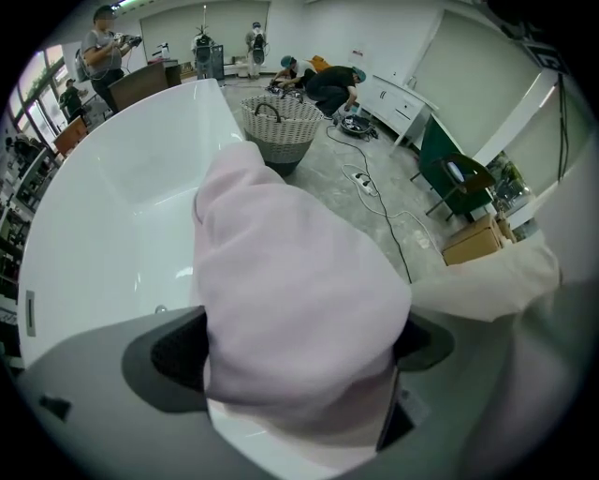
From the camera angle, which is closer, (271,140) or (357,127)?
(271,140)

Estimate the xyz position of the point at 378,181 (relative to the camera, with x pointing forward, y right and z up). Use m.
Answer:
(1.065, 0.678, 0.486)

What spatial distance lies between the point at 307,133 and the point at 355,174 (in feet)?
1.83

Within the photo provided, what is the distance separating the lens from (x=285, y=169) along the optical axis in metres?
0.83

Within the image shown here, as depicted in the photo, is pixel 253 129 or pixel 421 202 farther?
pixel 421 202

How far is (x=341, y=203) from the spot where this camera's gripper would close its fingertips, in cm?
85.5

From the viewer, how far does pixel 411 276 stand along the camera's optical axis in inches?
28.95

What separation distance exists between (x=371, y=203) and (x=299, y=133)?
2.181 feet

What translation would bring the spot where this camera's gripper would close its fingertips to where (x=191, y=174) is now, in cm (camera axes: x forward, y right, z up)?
(43.8, -52.6, 35.9)

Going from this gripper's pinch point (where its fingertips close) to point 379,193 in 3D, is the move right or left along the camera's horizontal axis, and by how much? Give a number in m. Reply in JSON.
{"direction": "right", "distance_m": 0.624}

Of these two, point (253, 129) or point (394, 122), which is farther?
point (394, 122)

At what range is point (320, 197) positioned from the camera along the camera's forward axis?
2.868 feet

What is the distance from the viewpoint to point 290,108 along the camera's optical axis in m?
0.69

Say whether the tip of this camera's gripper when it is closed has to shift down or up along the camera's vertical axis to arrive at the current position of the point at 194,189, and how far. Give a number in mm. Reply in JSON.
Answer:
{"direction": "up", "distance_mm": 287}

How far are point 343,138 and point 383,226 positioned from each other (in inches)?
43.43

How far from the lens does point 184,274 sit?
43.9 cm

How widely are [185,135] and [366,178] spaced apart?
45.76 inches

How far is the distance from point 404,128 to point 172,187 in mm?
2567

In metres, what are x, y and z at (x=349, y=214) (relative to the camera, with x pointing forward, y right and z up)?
(0.850, 0.317, 0.151)

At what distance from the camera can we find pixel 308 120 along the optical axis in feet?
1.76

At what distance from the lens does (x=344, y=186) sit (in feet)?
3.14

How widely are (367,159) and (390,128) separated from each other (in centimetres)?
152.8

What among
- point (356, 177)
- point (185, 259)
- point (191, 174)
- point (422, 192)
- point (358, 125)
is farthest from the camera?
point (358, 125)

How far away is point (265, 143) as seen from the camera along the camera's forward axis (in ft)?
2.04

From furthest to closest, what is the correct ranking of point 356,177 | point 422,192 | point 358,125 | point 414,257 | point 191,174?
point 358,125 → point 422,192 → point 356,177 → point 414,257 → point 191,174

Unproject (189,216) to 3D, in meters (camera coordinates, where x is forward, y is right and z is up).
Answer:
(0.522, -0.478, 0.097)

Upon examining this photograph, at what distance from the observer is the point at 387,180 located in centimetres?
110.4
